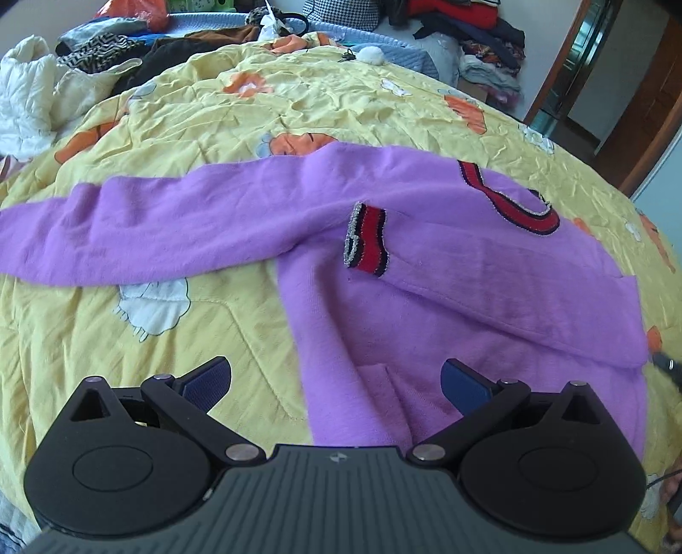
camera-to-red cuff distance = 270 mm
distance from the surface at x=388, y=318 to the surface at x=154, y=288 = 190 mm
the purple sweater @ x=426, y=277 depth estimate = 275 mm
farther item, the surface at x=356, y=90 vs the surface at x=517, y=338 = the surface at x=356, y=90
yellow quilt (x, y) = x=212, y=323
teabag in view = no
